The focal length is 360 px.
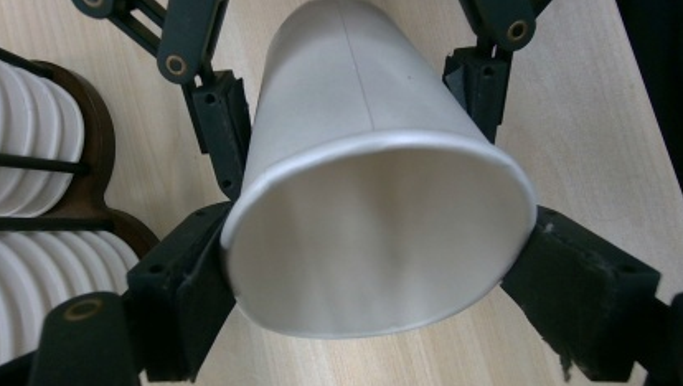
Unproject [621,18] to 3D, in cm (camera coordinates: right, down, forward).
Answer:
(13.5, -8.4, 17.2)

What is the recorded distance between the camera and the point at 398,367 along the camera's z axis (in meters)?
0.184

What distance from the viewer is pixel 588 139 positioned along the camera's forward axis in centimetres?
17.2

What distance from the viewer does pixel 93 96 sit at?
0.711 feet

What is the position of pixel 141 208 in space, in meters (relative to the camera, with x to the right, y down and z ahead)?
(-0.121, 0.009, 0.216)

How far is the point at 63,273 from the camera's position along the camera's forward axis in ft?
0.516

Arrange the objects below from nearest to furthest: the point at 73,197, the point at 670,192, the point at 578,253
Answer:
the point at 578,253 → the point at 670,192 → the point at 73,197

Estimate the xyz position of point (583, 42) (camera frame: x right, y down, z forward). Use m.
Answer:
(0.119, -0.074, 0.174)

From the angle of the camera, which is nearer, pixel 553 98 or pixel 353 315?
pixel 353 315

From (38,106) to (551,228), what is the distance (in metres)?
0.238

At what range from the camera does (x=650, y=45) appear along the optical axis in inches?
6.73

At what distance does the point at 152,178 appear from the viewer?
0.215 meters

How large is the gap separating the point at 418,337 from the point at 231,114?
0.144 metres

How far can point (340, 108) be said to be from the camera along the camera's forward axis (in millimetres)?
63

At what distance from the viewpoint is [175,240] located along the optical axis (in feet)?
0.235

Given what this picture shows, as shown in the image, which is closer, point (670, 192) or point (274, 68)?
point (274, 68)

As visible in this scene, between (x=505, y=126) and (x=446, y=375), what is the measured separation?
12.9 cm

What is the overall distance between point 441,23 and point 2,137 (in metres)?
0.221

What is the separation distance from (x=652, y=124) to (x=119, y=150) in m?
0.288

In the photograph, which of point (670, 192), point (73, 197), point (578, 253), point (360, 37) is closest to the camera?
point (578, 253)

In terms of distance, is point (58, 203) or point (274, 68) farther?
point (58, 203)

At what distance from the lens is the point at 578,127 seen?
173 mm
